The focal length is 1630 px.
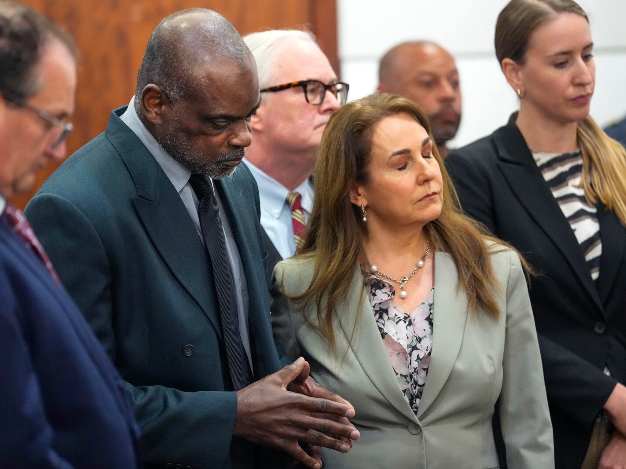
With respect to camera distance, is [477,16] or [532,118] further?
[477,16]

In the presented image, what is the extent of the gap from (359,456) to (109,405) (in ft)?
4.66

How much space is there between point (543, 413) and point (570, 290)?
0.50 m

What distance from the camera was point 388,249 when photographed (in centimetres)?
392

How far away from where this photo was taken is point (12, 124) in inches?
81.1

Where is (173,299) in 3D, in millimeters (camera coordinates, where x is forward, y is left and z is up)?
(2998, 256, -119)

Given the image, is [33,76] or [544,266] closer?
[33,76]

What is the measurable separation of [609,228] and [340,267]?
31.9 inches

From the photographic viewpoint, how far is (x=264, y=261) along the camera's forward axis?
3.75m

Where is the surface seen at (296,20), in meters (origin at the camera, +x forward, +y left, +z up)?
(7.17, 0.07, 0.94)

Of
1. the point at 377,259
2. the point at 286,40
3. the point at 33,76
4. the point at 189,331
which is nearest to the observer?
the point at 33,76

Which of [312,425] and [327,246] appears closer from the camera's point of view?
[312,425]

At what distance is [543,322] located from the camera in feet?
13.7

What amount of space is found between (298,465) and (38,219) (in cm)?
109

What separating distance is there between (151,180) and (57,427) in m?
1.04

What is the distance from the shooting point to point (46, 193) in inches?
111

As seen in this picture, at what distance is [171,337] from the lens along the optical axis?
298 centimetres

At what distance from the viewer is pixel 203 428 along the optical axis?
298 cm

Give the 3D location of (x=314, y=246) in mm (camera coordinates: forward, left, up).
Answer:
(4078, -4, -31)

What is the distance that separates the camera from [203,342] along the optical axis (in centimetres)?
304

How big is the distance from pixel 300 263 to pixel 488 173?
2.16ft

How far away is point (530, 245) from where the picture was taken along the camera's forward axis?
165 inches

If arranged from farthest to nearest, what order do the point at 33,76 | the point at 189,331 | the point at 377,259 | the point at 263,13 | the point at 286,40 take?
the point at 263,13 > the point at 286,40 > the point at 377,259 > the point at 189,331 > the point at 33,76
